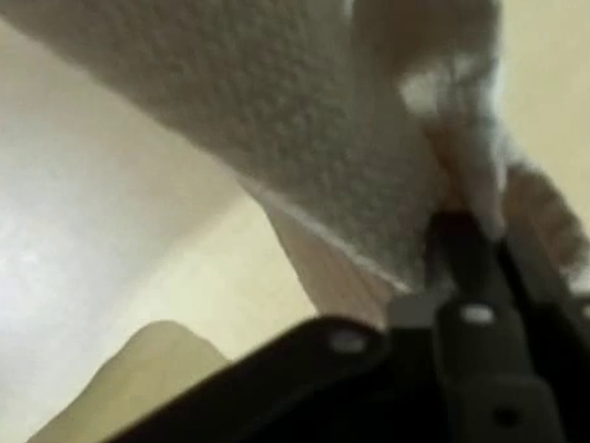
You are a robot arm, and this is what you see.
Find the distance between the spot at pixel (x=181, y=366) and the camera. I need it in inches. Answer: The spot at pixel (x=181, y=366) sits about 17.4 in away.
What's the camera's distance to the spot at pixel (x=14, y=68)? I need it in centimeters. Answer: 33.4 cm or so.
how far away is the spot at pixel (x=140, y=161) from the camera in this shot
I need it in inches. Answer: The camera is 15.2 in from the spot at pixel (x=140, y=161).
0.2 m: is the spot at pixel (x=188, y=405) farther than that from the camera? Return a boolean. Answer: false
